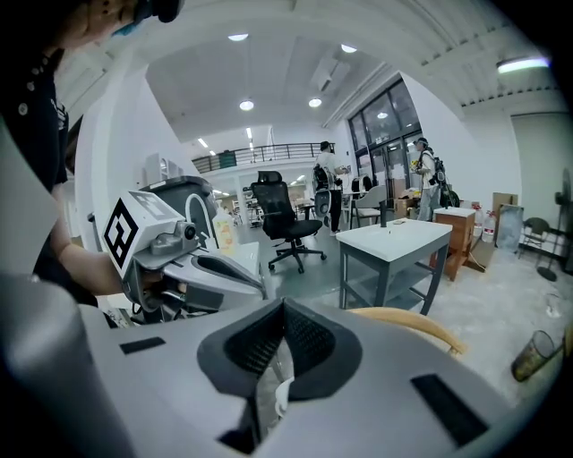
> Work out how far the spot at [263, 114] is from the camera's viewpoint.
4.52 m
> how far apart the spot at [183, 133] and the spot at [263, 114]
3.40 m
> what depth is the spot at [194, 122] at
3.72 m
